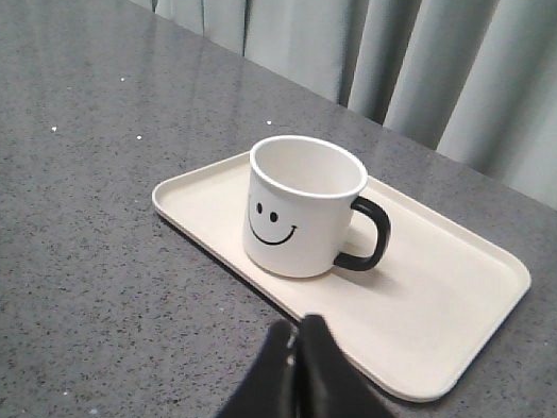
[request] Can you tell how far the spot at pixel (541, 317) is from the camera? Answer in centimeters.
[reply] 44.0 centimeters
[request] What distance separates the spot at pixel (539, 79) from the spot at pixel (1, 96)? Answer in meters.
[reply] 0.612 meters
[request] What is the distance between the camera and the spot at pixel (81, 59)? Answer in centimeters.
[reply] 73.2 centimeters
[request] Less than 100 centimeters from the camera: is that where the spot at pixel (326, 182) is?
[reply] yes
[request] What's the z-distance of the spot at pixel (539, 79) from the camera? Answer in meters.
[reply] 0.596 meters
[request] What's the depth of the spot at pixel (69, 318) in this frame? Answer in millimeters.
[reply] 362 millimeters
